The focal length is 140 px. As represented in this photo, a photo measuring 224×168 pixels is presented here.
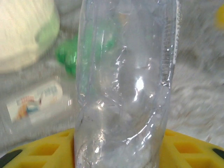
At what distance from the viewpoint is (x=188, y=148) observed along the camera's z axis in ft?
0.224

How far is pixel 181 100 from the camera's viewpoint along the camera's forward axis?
25.9 cm

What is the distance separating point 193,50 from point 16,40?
338mm

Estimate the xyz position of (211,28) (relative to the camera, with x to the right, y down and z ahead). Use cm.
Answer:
(22.7, -13.0, 31.5)

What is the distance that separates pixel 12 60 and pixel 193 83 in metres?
0.344

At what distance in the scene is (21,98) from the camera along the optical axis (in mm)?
195

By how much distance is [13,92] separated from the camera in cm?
26.0

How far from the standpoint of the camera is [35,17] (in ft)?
0.719

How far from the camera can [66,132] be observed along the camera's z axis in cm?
8.4

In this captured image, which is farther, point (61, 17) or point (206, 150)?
point (61, 17)

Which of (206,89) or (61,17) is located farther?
(61,17)

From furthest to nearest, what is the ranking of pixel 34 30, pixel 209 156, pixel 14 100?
1. pixel 34 30
2. pixel 14 100
3. pixel 209 156

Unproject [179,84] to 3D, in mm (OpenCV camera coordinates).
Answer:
(130, 1, 270)

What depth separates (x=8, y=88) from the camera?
262 mm

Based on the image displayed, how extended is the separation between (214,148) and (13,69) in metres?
0.324

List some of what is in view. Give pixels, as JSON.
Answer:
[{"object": "clear plastic bottle", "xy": [122, 87]}]

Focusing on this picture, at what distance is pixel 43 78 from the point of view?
0.886 ft
